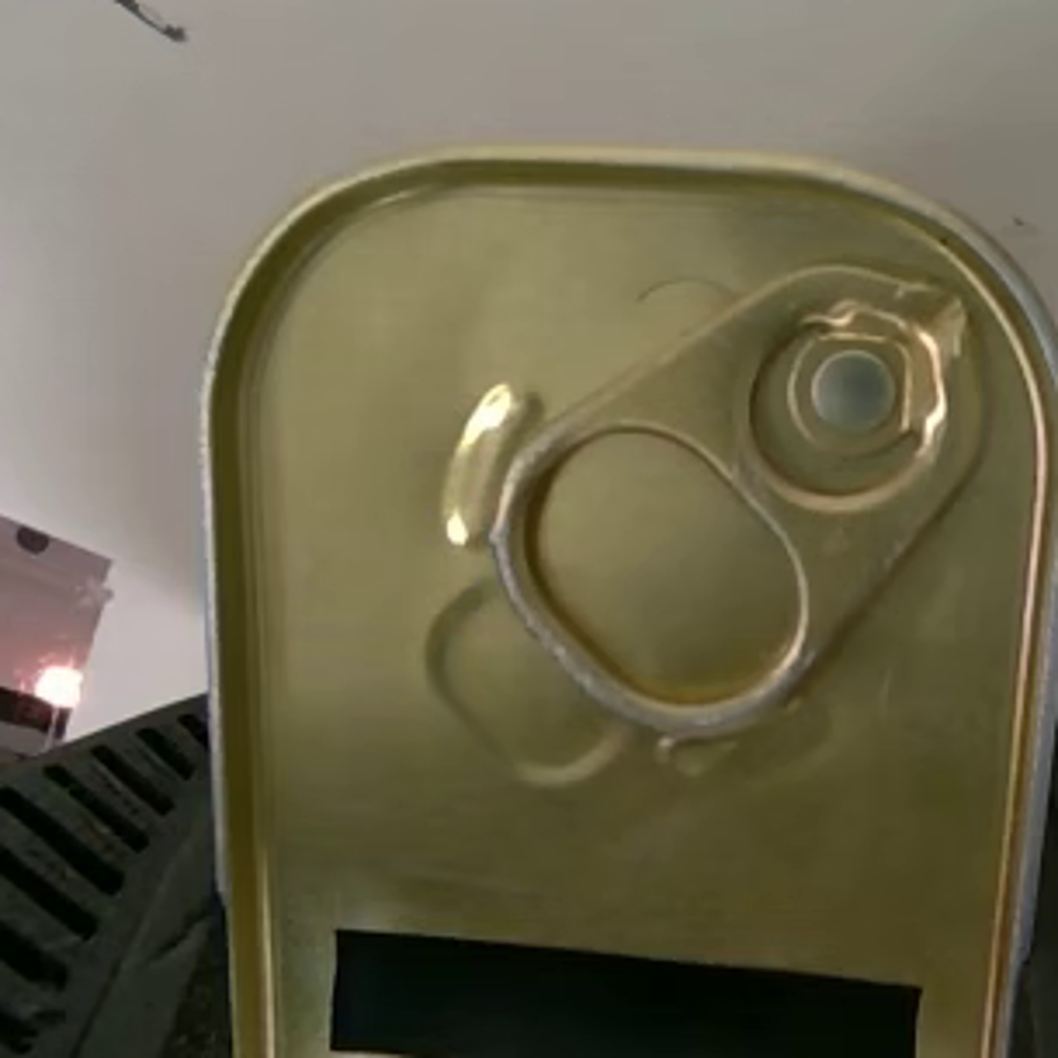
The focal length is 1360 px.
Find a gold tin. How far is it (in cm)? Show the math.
Position in the image: (660, 823)
Opposite edges: (220, 799), (1045, 799)
Size in the image = 1045 - 220 = 825 px
Actual size ~ 5.7 cm
Depth = focal length * actual size / size in the image = 1360 * 5.7 / 825 = 9.4 cm
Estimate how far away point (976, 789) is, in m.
0.092
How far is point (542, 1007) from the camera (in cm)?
9.7
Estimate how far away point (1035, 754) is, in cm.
9.2
